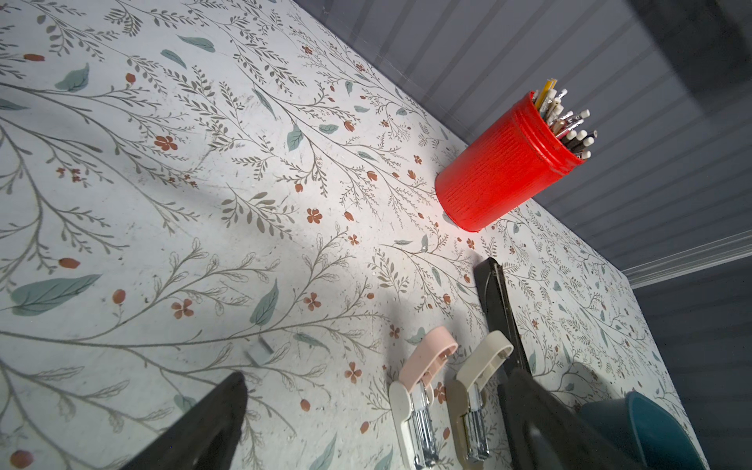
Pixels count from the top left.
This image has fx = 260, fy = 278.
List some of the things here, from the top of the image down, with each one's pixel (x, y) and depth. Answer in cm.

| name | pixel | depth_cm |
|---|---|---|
| pencil | [555, 108] | 26.3 |
| red pencil cup | [519, 156] | 30.1 |
| pink and white stapler | [411, 396] | 20.6 |
| beige stapler | [467, 396] | 23.5 |

